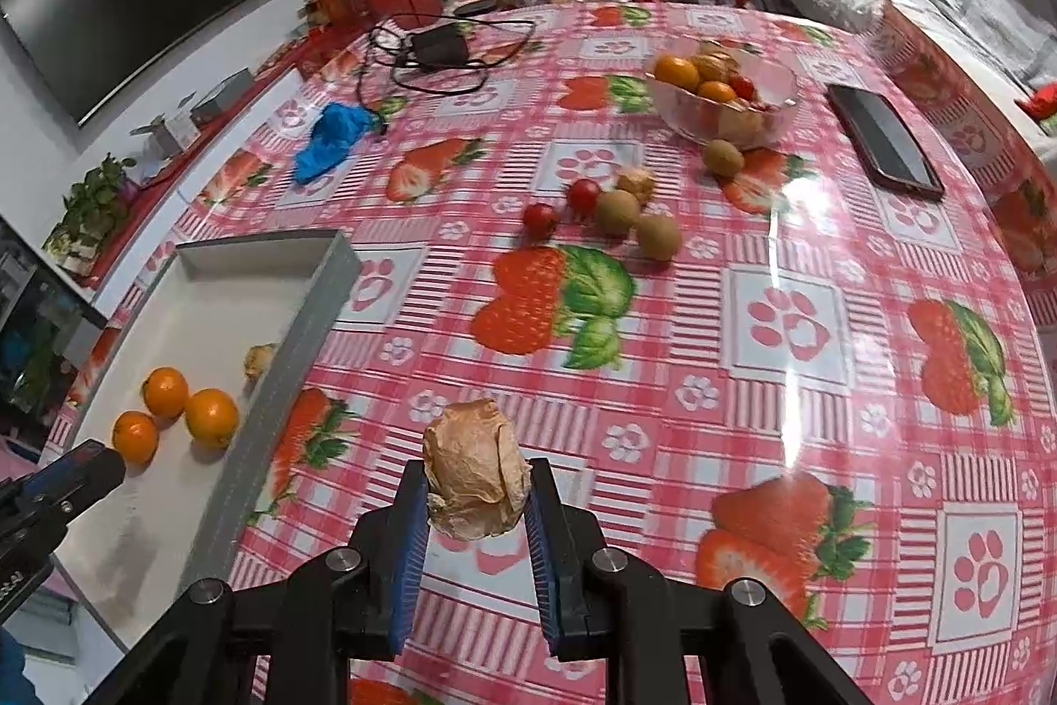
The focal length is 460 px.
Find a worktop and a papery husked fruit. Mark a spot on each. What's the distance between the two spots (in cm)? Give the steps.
Worktop: pixel (799, 412), depth: about 16.8 cm
Papery husked fruit: pixel (475, 480), depth: about 10.8 cm
Offset in the image plane: about 14.6 cm
Depth offset = 16.8 - 10.8 = 6.0 cm
Straight-line distance = sqrt(offset in the image plane^2 + depth offset^2) = sqrt(14.6^2 + 6.0^2) = 15.8 cm
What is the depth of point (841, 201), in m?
0.221
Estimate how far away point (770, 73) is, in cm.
25.5
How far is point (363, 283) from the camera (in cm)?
29.1
